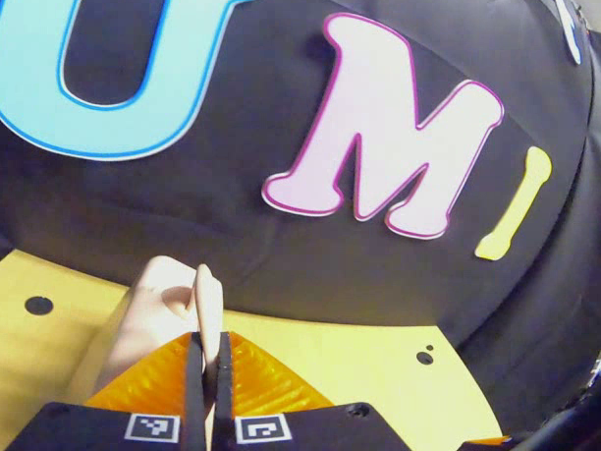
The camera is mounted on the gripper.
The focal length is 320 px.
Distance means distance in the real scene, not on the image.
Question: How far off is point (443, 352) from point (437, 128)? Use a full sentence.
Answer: The distance of point (437, 128) from point (443, 352) is about 26.3 inches.

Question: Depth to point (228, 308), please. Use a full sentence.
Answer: Point (228, 308) lies at roughly 24.6 inches from the camera.

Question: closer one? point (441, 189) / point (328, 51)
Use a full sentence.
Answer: Comparing point (441, 189) with point (328, 51), the nearer to the camera is point (328, 51).

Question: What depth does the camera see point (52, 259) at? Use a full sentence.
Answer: Point (52, 259) sits 19.7 inches from the camera.

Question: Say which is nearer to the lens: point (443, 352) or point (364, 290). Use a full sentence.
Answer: Comparing point (443, 352) and point (364, 290), the smaller distance from the camera belongs to point (364, 290).

